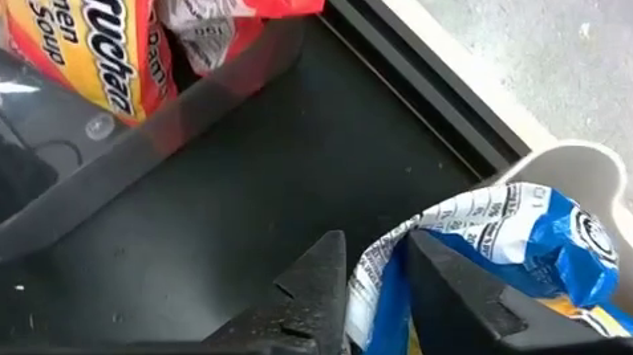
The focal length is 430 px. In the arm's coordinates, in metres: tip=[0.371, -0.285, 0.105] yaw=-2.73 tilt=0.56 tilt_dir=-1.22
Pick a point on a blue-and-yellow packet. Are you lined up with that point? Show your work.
Blue-and-yellow packet: pixel (526, 243)
Going straight down, the gripper lands at: (384, 252)
Error right in the picture ≈ 0.032 m
Error up in the picture ≈ 0.003 m
Picture right, in the arm's axes = (cos(yaw), sin(yaw)) = (cos(-2.73), sin(-2.73)) = (-0.916, -0.400)
Picture up, in the arm's axes = (-sin(yaw), cos(yaw)) = (0.400, -0.916)
Move = error right · picture right + error up · picture up = 0.032 · (-0.916, -0.400) + 0.003 · (0.400, -0.916) = (-0.028, -0.016) m
Target = tip + move = (0.371, -0.285) + (-0.028, -0.016) = (0.343, -0.301) m
Distance to move = √((-0.028)² + (-0.016)²) = 0.032 m
Lined up (within 0.02 m)? 0.032 ≥ 0.02, so no
